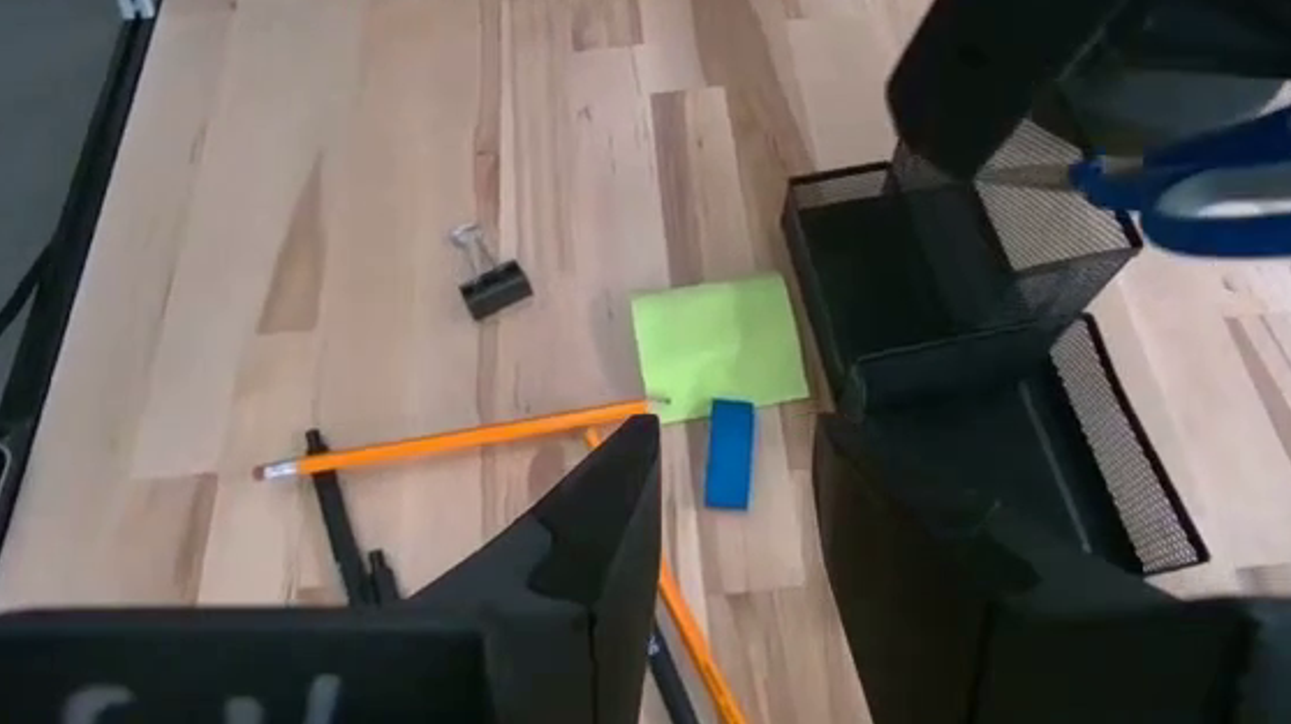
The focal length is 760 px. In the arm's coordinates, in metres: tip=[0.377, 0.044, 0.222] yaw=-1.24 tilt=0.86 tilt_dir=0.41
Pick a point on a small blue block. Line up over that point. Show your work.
Small blue block: pixel (727, 454)
Going straight down, the gripper lands at: (750, 627)
Gap right in the picture ≈ -0.007 m
Gap up in the picture ≈ 0.071 m
Picture right, in the arm's axes = (cos(yaw), sin(yaw)) = (cos(-1.24), sin(-1.24)) = (0.325, -0.946)
Picture up, in the arm's axes = (-sin(yaw), cos(yaw)) = (0.946, 0.325)
Move = gap right × picture right + gap up × picture up = -0.007 × (0.325, -0.946) + 0.071 × (0.946, 0.325) = (0.065, 0.030) m
Target = tip + move = (0.377, 0.044) + (0.065, 0.030) = (0.442, 0.074) m
Length of the move = √(0.065² + 0.030²) = 0.072 m
Lined up already (within 0.02 m)? 0.072 ≥ 0.02, so no
